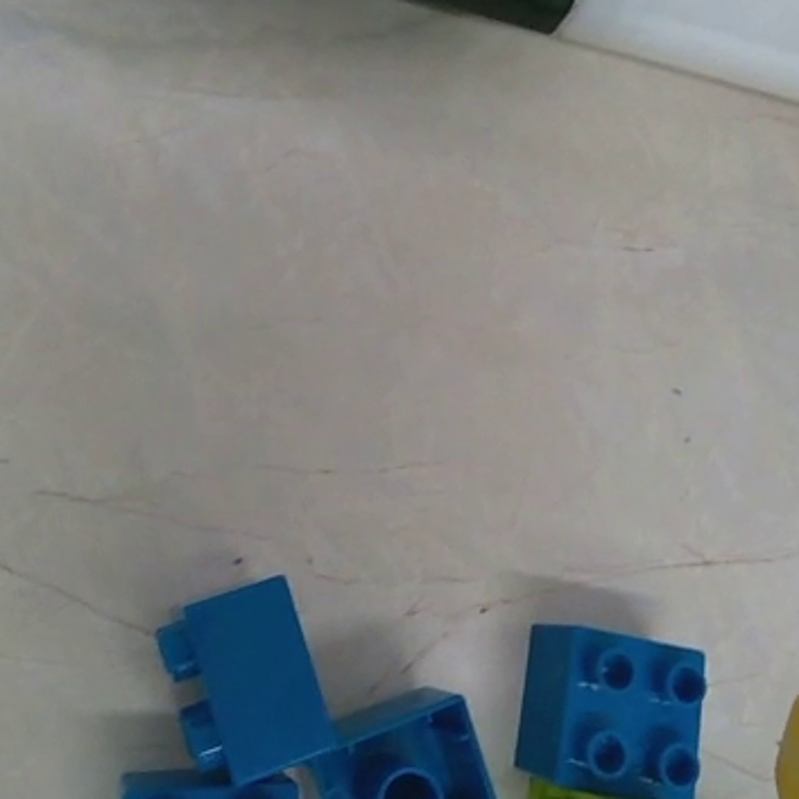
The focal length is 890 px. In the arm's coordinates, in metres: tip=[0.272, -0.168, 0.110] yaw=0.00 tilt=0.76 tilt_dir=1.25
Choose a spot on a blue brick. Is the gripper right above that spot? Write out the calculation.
Blue brick: pixel (614, 700)
Where the gripper would land: (228, 706)
Gap right in the picture ≈ 0.080 m
Gap up in the picture ≈ -0.002 m
Picture right, in the arm's axes = (cos(yaw), sin(yaw)) = (cos(0.00), sin(0.00)) = (1.000, 0.000)
Picture up, in the arm's axes = (-sin(yaw), cos(yaw)) = (0.000, 1.000)
Move = gap right × picture right + gap up × picture up = 0.080 × (1.000, 0.000) + (-0.002) × (0.000, 1.000) = (0.080, -0.002) m
Target = tip + move = (0.272, -0.168) + (0.080, -0.002) = (0.352, -0.170) m
Distance to move = √(0.080² + (-0.002)²) = 0.080 m
Lined up (within 0.02 m)? 0.080 ≥ 0.02, so no
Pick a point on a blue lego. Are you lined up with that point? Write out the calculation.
Blue lego: pixel (408, 795)
Where the gripper would land: (228, 706)
Gap right in the picture ≈ 0.037 m
Gap up in the picture ≈ -0.018 m
Picture right, in the arm's axes = (cos(yaw), sin(yaw)) = (cos(0.00), sin(0.00)) = (1.000, 0.000)
Picture up, in the arm's axes = (-sin(yaw), cos(yaw)) = (0.000, 1.000)
Move = gap right × picture right + gap up × picture up = 0.037 × (1.000, 0.000) + (-0.018) × (0.000, 1.000) = (0.037, -0.018) m
Target = tip + move = (0.272, -0.168) + (0.037, -0.018) = (0.309, -0.186) m
Distance to move = √(0.037² + (-0.018)²) = 0.041 m
Lined up (within 0.02 m)? 0.041 ≥ 0.02, so no
